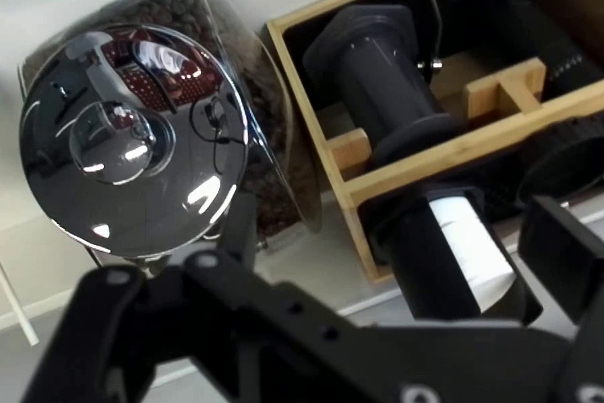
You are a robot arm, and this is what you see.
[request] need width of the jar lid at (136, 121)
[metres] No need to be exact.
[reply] ~0.13 metres.
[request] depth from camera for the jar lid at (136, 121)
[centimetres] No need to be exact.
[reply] ~27 centimetres.
